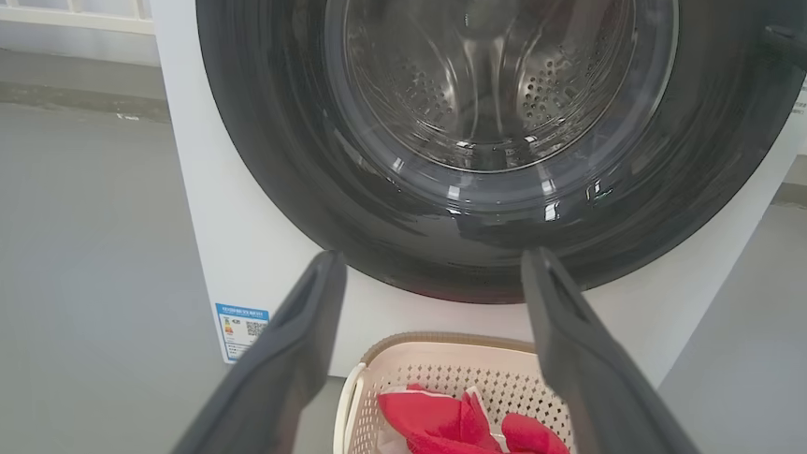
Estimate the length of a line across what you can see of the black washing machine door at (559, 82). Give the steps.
True size ≈ 47.9 cm
Endpoints: (209, 82), (800, 82)
Size in the image = 800 − 209 = 591 px
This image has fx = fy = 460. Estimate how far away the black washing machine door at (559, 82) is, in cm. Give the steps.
Depth = focal length × true size ÷ size in the image = 460 × 47.9 ÷ 591 = 37.3 cm
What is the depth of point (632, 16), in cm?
37.9
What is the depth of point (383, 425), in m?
0.55
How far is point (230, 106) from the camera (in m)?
0.40
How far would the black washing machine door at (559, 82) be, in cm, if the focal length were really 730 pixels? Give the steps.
Depth = focal length × true size ÷ size in the image = 730 × 47.9 ÷ 591 = 59.2 cm
